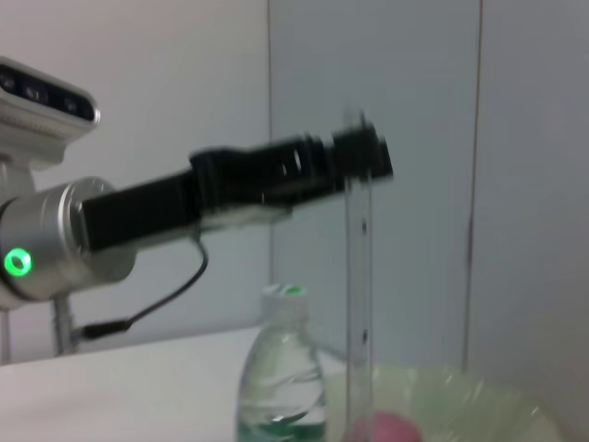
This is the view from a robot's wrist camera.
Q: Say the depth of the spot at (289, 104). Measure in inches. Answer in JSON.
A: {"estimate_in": 33.4}
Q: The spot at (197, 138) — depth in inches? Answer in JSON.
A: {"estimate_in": 33.1}
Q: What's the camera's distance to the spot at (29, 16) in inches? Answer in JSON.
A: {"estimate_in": 28.2}
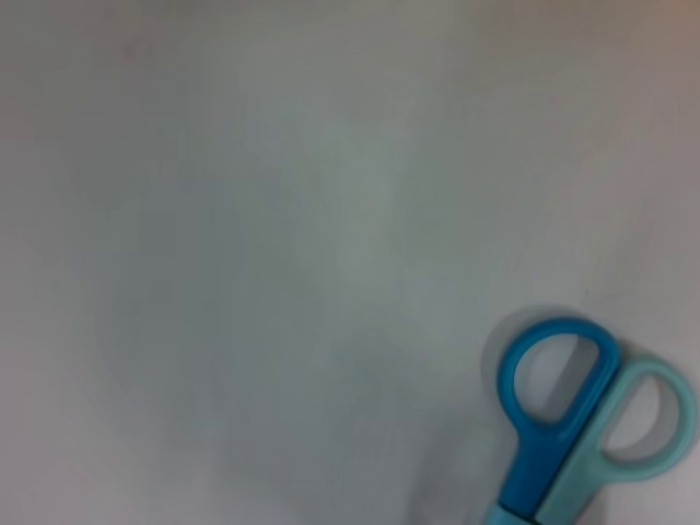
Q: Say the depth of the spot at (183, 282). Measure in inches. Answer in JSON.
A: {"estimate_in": 7.3}
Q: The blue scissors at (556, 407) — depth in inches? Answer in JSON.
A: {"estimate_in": 7.1}
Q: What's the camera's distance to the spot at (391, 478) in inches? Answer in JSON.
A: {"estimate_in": 7.3}
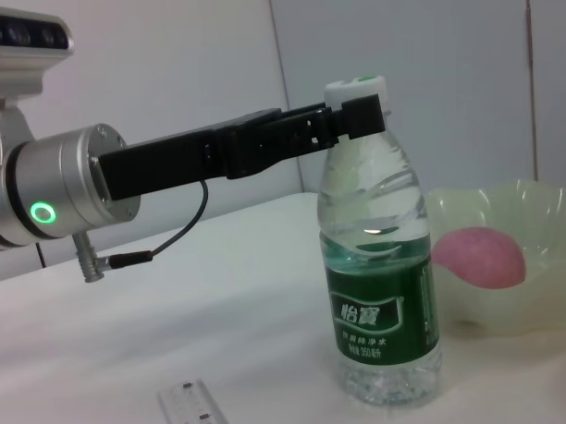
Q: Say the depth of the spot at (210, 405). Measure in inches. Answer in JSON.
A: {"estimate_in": 13.7}
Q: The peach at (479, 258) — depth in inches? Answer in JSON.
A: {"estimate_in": 14.8}
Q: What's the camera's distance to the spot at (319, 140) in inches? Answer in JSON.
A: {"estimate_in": 10.7}
